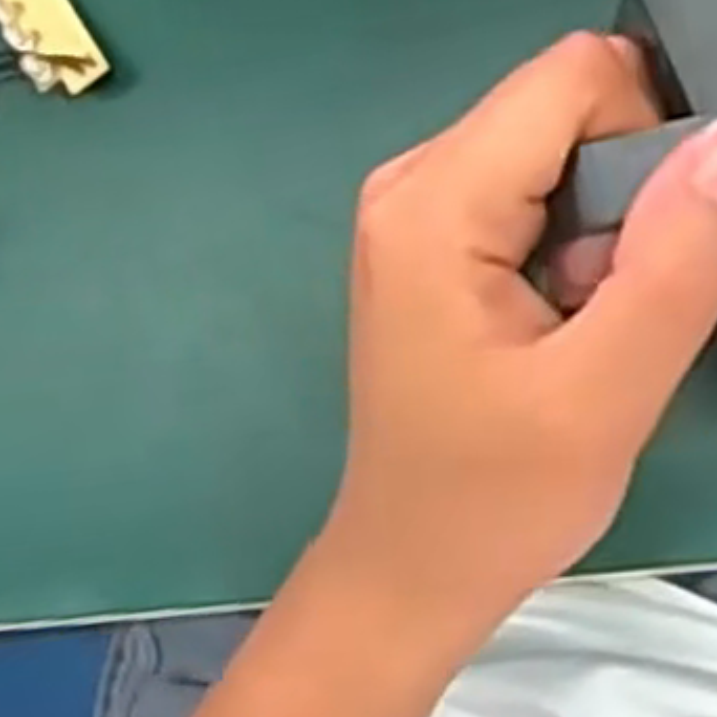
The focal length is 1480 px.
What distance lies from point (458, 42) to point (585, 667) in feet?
0.627

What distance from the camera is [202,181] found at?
1.143ft

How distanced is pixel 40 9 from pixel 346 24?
0.241 ft

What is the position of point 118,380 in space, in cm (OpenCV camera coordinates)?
(-5.6, 0.5, 34.7)

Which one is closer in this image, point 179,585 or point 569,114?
point 569,114

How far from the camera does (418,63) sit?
34.8cm

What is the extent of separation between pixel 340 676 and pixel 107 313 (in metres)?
0.106

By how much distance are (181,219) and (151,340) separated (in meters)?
0.030

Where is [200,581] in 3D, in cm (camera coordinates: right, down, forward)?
(-3.7, 5.2, 34.9)

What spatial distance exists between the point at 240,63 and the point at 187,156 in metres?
0.025

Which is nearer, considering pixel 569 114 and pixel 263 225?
pixel 569 114

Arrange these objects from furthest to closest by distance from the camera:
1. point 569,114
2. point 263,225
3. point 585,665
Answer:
1. point 585,665
2. point 263,225
3. point 569,114

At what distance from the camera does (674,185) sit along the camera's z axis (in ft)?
0.791

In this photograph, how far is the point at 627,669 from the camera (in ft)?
1.436

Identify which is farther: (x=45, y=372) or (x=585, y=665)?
(x=585, y=665)

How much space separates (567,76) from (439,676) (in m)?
0.121

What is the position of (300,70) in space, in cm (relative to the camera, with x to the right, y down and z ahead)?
(-1.4, -6.9, 35.0)

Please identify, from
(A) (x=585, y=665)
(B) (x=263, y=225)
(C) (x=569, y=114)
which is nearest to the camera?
(C) (x=569, y=114)

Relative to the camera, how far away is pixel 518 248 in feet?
0.842

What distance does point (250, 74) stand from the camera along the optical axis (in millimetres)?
349

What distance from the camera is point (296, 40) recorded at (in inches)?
13.78

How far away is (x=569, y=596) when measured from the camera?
0.452 metres

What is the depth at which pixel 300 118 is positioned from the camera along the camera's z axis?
34.9cm
